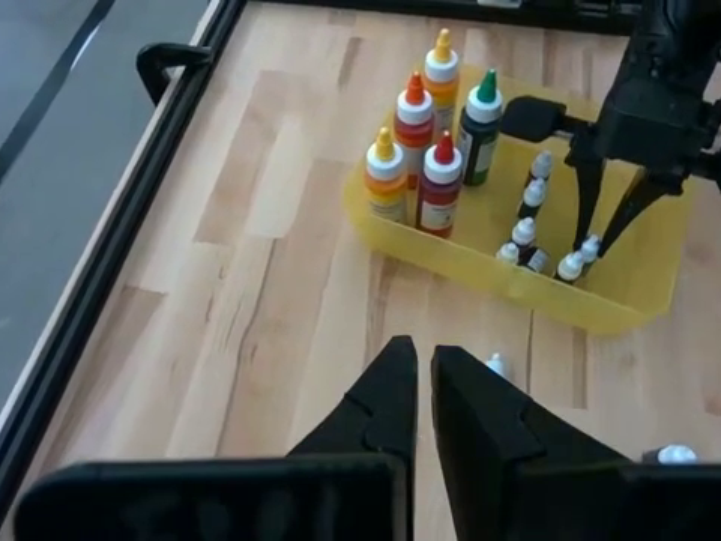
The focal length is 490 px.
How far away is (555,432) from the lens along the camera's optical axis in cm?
6.4

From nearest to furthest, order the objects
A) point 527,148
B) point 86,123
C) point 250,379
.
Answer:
point 250,379, point 527,148, point 86,123

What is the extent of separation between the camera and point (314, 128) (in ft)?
1.655

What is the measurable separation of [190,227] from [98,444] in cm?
19.4

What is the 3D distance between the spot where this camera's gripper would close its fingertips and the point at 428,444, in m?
0.274

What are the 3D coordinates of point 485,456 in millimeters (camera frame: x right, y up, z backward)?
(18, -26, -67)

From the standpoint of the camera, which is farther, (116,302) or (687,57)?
(116,302)

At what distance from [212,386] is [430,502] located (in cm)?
18.7

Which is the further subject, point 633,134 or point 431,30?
point 431,30

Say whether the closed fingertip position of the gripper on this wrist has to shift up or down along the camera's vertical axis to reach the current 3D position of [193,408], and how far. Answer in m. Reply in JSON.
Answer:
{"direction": "down", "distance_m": 0.086}

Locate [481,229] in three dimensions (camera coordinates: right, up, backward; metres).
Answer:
(0.111, 0.038, -0.439)

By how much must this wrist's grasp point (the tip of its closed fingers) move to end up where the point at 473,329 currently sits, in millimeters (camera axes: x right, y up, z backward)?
(78, -29, -286)

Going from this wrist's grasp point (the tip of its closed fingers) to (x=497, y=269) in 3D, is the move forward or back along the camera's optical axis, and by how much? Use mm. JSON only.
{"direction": "forward", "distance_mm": 252}

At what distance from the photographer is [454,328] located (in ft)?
1.301

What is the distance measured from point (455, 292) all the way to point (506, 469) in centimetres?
35.7

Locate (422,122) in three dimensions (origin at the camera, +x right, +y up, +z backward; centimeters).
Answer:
(5.0, 11.9, -39.0)

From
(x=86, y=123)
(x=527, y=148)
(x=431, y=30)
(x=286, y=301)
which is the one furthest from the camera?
(x=86, y=123)

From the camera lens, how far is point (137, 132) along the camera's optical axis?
1.685 m

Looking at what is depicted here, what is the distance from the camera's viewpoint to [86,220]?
1543 millimetres

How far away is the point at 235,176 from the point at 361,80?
0.176 metres

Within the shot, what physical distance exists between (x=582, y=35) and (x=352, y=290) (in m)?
0.410

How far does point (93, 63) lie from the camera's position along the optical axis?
73.22 inches

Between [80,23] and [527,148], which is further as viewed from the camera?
[80,23]

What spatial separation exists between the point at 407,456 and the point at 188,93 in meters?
0.538

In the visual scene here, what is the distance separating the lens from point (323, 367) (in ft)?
1.277

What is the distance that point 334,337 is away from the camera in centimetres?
40.0

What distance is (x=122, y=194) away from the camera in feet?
1.521
